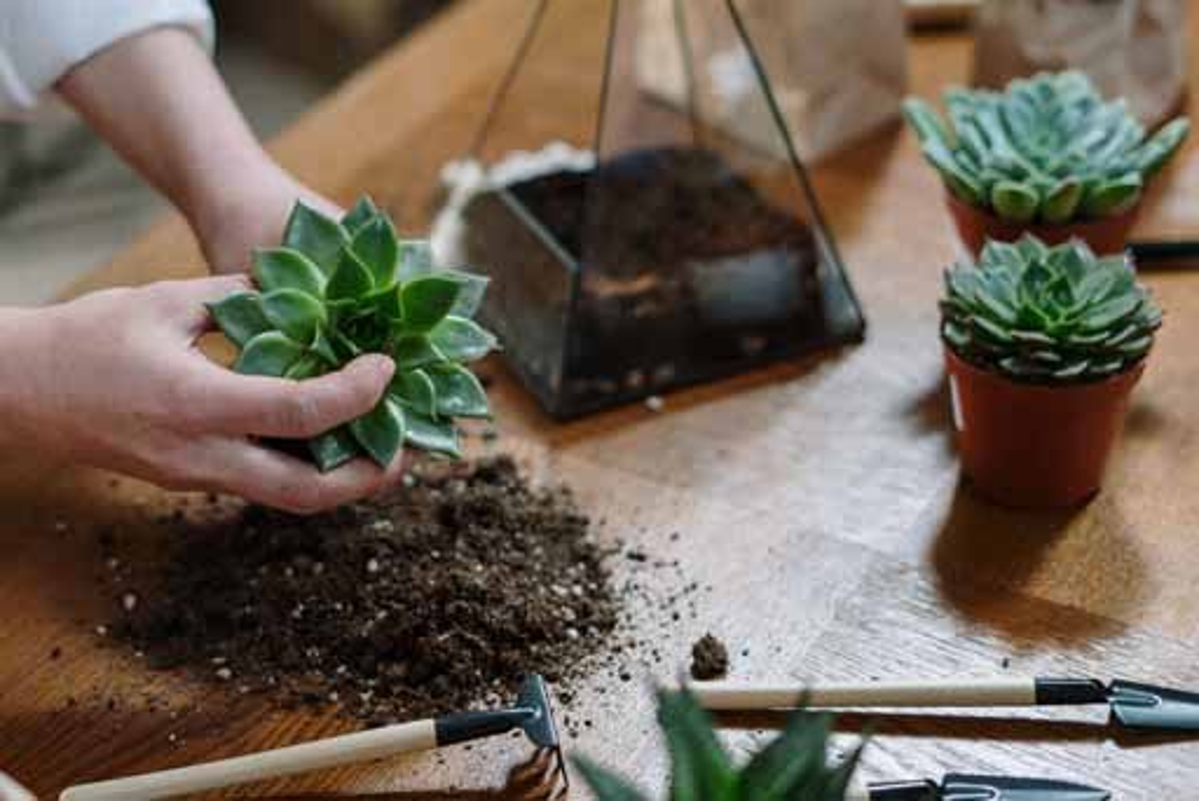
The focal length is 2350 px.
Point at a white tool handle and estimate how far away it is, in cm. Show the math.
Pixel: (867, 694)
Edge pixels: (696, 696), (1036, 694)
Size in the image = sqrt((1036 - 696)**2 + (696 - 694)**2) = 340 px
Real size ~ 10.9 cm
Depth = focal length * real size / size in the image = 2350 * 10.9 / 340 = 75.3 cm
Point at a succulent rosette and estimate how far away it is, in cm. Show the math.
Pixel: (364, 317)
Edge pixels: (263, 249), (488, 415)
Size in the image = sqrt((488 - 263)**2 + (415 - 249)**2) = 280 px
Real size ~ 9.4 cm
Depth = focal length * real size / size in the image = 2350 * 9.4 / 280 = 78.9 cm
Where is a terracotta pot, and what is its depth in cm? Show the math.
Pixel: (1036, 434)
Edge pixels: (954, 425), (1115, 439)
Size in the image = sqrt((1115 - 954)**2 + (439 - 425)**2) = 162 px
Real size ~ 5.7 cm
Depth = focal length * real size / size in the image = 2350 * 5.7 / 162 = 82.7 cm
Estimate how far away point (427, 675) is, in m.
0.785
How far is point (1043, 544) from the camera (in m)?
0.825
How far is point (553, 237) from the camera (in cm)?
93.4
